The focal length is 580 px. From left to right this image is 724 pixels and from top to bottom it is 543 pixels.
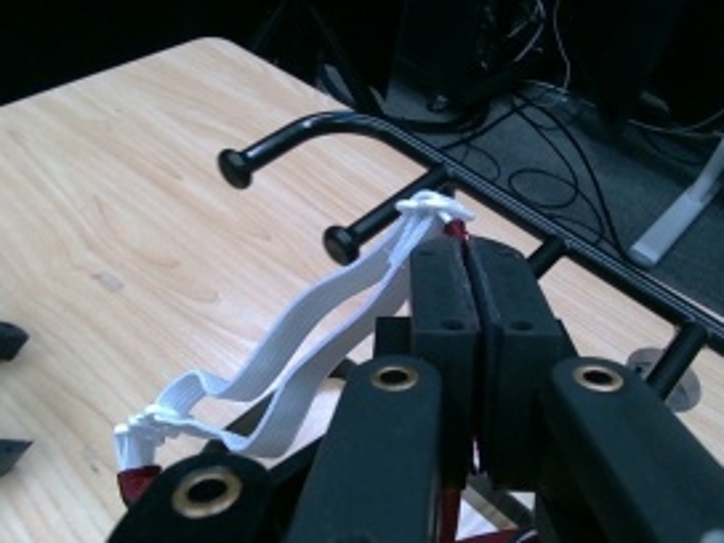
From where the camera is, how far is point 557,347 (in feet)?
0.26

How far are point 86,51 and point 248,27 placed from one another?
0.43 m

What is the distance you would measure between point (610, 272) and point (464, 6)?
1400 mm

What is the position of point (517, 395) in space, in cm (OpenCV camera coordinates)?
(2.2, 1.7, 7.9)

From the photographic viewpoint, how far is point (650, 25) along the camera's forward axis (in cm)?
127.6

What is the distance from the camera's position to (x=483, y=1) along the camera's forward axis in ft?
4.50

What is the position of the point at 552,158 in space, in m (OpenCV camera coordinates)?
(0.549, -0.326, 1.622)

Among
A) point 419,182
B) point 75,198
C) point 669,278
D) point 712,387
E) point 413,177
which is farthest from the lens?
point 669,278

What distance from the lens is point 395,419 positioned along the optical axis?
64mm

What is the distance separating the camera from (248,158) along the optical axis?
185mm

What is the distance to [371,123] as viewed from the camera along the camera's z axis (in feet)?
0.66

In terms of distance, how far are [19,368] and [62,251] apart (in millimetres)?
94

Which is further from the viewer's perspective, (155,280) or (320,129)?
(155,280)

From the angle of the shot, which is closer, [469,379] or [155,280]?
[469,379]

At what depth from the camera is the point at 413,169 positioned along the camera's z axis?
19.61 inches

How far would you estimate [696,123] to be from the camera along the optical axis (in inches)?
66.63

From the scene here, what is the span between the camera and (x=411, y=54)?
5.053 feet

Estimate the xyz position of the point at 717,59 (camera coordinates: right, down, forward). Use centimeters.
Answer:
(105.1, -62.7, 161.0)

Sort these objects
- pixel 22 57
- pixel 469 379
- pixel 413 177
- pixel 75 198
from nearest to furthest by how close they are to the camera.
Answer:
pixel 469 379 → pixel 75 198 → pixel 413 177 → pixel 22 57

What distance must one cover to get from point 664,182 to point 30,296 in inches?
64.23

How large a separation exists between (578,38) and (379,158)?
1.49 meters

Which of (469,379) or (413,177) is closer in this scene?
(469,379)

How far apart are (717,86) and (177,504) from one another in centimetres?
200.4
